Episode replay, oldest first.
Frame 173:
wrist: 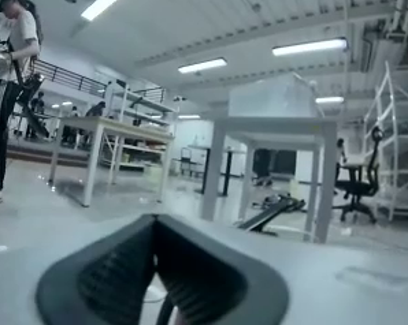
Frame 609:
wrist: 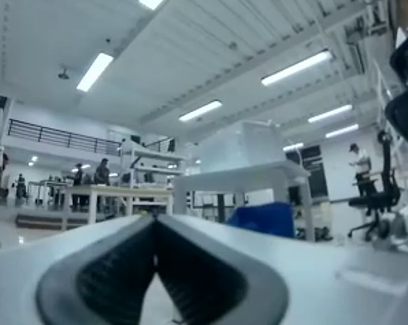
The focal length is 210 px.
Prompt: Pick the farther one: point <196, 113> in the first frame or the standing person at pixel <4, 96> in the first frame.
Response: point <196, 113> in the first frame

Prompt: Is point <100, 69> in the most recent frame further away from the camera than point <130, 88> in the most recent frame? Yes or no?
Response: no

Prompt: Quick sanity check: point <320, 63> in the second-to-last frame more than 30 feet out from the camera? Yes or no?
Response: no

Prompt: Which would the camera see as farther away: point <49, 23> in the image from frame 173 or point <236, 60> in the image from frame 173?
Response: point <236, 60> in the image from frame 173

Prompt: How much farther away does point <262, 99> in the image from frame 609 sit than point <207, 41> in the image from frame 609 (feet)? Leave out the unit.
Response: 6.6

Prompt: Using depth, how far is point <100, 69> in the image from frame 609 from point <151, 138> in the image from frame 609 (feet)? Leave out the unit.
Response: 10.4

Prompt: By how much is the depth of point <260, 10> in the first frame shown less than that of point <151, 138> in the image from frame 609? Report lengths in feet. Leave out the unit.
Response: 9.6

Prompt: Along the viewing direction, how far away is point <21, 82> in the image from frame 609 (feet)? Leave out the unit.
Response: 9.1

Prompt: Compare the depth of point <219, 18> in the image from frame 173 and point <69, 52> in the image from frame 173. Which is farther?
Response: point <69, 52> in the image from frame 173

